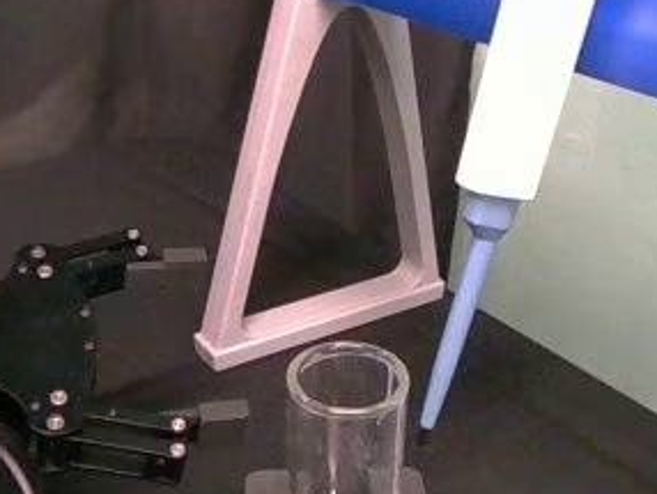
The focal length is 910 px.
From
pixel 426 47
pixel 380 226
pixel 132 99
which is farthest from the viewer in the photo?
pixel 380 226

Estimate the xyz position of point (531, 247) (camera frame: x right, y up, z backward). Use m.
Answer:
(0.203, 0.001, -0.926)

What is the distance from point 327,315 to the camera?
543mm

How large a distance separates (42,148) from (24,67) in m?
0.074

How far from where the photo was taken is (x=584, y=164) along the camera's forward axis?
0.847 metres

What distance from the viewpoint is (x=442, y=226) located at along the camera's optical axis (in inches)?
35.87

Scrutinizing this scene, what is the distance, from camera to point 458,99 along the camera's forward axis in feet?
2.847

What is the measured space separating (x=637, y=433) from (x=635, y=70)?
0.238m

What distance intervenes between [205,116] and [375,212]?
0.656ft

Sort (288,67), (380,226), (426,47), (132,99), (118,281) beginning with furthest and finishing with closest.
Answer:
1. (380,226)
2. (426,47)
3. (132,99)
4. (288,67)
5. (118,281)

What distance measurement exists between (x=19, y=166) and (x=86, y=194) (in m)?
0.085

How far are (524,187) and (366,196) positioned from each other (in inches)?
23.41

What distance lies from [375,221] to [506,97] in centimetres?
60.8

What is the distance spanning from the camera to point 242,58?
0.814m

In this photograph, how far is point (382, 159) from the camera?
0.888m

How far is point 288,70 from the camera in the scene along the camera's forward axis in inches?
17.80

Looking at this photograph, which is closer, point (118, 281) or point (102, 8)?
point (118, 281)

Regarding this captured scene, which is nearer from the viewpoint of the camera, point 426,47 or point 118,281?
point 118,281

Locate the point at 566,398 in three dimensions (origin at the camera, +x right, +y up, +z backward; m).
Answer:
(0.126, -0.081, -0.497)

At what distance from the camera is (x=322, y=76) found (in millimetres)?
850

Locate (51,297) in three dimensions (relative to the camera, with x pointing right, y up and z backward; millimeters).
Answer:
(-104, -19, -335)

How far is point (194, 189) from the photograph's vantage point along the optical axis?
0.712 metres
